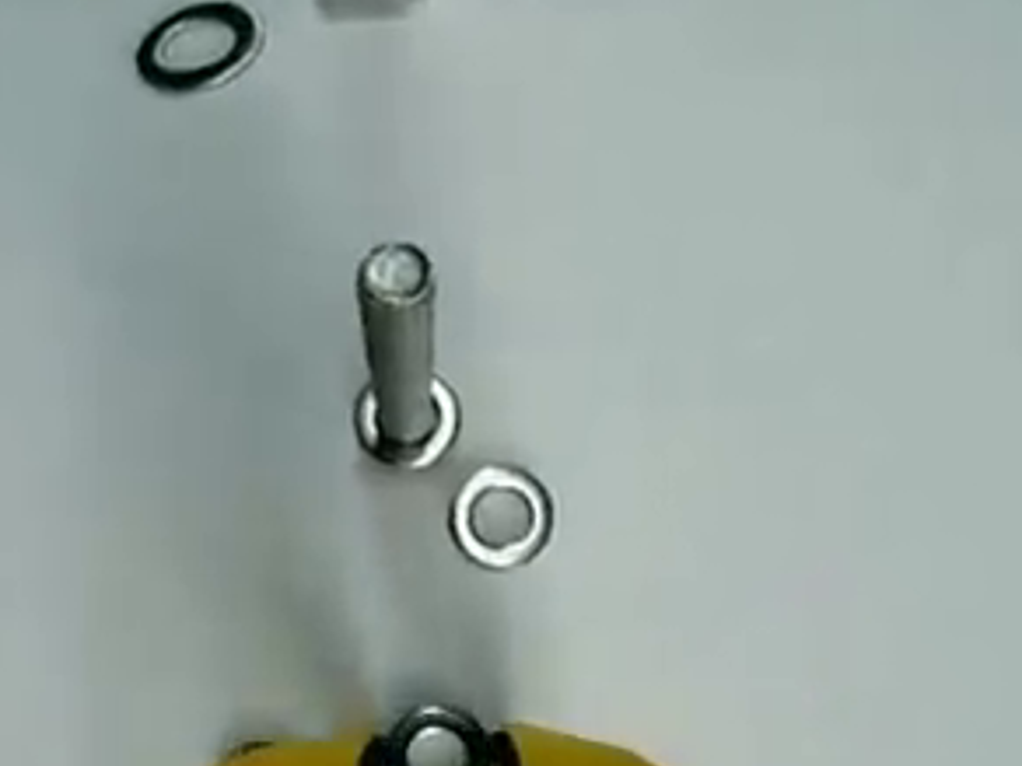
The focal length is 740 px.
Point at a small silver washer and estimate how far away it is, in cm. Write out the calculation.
Pixel: (498, 554)
Edge pixels: (449, 517), (551, 517)
Apparent size = 551 - 449 = 102 px
True size ≈ 1.9 cm
Distance from the camera = focal length · true size / apparent size = 740 · 1.9 / 102 = 13.8 cm
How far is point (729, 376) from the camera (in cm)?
14.5
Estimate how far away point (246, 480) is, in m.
0.140
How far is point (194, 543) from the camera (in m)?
0.136
